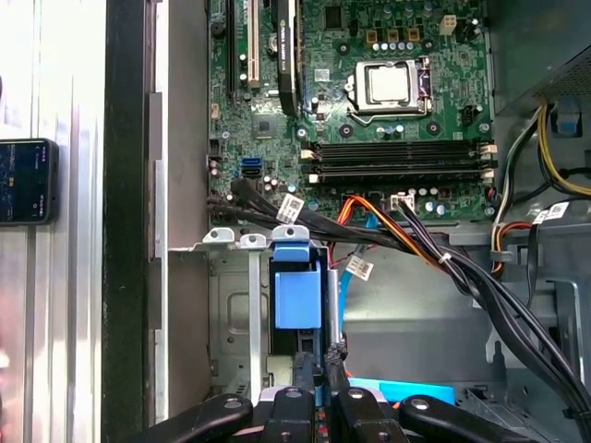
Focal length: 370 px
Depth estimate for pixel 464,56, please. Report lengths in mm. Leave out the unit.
318
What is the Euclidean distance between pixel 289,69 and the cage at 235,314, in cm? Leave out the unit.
20.7
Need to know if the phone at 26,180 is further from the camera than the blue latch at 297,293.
yes
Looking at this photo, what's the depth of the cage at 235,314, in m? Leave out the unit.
0.327
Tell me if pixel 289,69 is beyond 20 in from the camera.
no
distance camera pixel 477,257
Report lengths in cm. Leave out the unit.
31.6
